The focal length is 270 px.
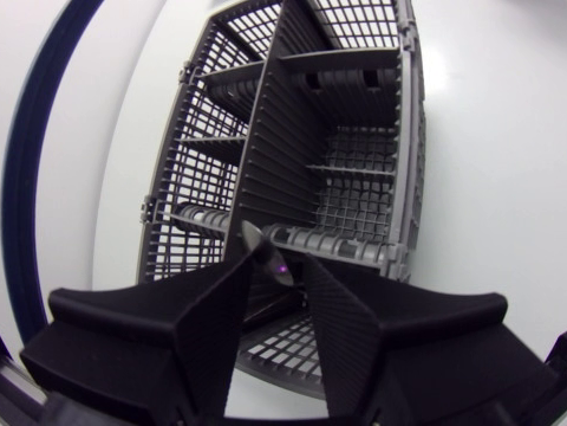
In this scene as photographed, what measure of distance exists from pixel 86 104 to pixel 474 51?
63.8 centimetres

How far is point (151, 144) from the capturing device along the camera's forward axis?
0.373 m

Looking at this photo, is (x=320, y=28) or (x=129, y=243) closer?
(x=320, y=28)

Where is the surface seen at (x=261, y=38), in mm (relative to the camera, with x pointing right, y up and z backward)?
(-18, 144, -187)

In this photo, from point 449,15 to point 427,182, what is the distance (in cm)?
18.8

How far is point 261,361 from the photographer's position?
0.366ft

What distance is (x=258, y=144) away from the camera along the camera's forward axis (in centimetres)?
13.2

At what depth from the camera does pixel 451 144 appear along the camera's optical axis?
0.592 ft

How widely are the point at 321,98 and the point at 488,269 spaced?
0.176m

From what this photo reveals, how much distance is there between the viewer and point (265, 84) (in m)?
0.128

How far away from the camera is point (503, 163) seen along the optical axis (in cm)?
15.7

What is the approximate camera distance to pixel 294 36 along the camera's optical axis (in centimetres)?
14.5

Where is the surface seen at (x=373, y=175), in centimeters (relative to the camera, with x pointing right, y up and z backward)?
(5.6, 2.2, -15.7)

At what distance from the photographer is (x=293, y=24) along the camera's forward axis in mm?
141

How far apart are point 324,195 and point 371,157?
4.6cm

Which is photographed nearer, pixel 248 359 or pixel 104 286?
pixel 248 359

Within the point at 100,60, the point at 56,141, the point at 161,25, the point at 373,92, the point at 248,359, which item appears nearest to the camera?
the point at 248,359

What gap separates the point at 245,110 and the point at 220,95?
0.078ft

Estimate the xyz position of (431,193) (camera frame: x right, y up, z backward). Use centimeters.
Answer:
(11.6, 1.3, -18.6)

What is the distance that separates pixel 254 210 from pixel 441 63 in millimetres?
215

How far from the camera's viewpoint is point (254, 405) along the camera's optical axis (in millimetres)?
233

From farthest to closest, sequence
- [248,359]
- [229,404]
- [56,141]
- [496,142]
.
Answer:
1. [56,141]
2. [229,404]
3. [496,142]
4. [248,359]

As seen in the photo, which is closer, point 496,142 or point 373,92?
point 373,92
